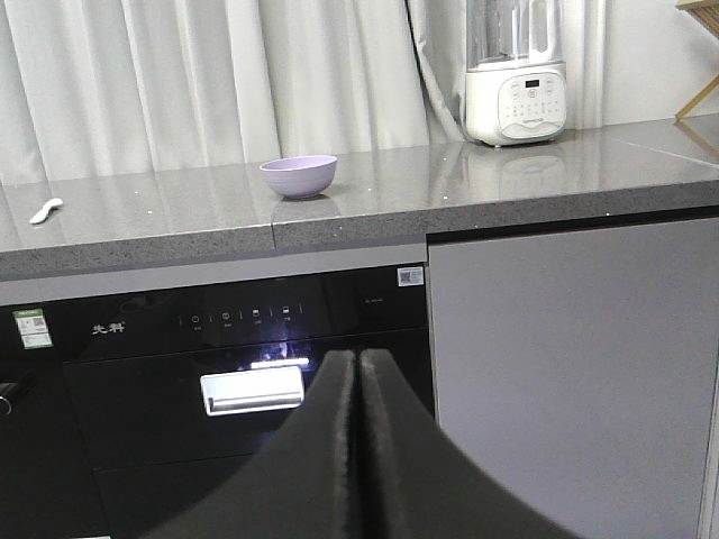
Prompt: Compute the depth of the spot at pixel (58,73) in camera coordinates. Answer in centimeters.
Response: It's 137.0 cm away.

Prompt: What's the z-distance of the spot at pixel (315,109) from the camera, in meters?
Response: About 1.406 m from the camera.

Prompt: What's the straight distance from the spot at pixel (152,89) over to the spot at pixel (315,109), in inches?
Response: They're about 15.6 in apart.

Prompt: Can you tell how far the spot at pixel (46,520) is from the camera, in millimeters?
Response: The depth is 997 mm.

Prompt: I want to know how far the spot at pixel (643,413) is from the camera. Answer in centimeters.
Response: Roughly 98.0 cm.

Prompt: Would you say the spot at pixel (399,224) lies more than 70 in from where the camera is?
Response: no

